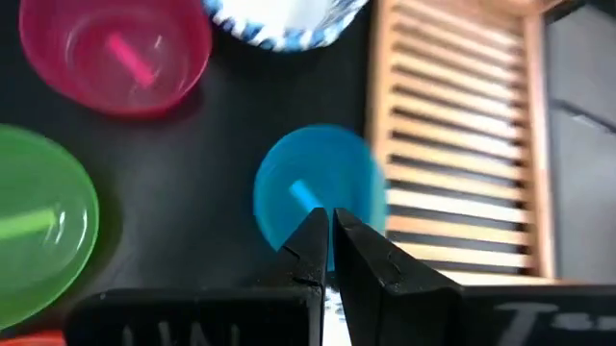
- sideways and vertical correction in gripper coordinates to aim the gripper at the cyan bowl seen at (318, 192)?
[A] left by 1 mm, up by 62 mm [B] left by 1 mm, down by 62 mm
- [B]
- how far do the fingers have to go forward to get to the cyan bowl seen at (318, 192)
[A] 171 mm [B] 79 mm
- [A]
